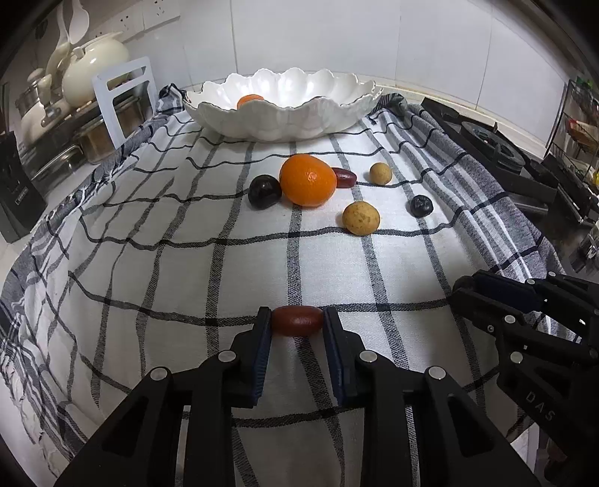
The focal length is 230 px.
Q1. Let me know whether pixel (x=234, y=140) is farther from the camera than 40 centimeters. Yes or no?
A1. no

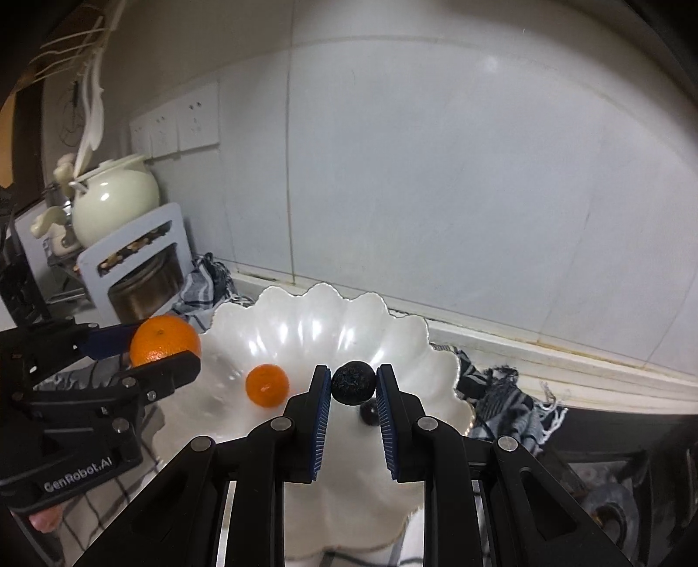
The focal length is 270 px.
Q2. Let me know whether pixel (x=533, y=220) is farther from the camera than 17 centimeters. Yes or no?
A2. yes

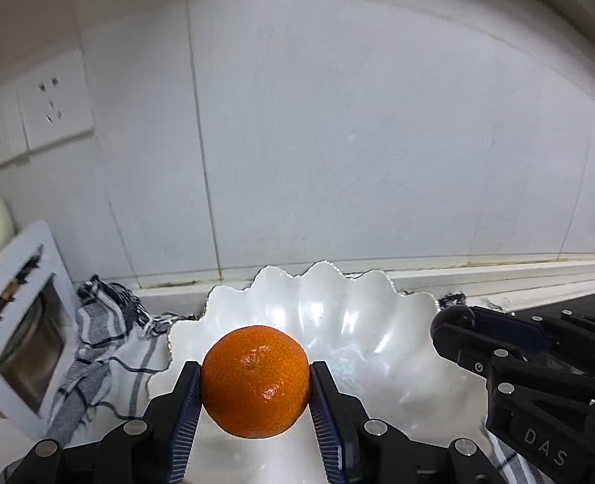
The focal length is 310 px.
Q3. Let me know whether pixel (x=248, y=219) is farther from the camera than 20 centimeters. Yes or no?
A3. yes

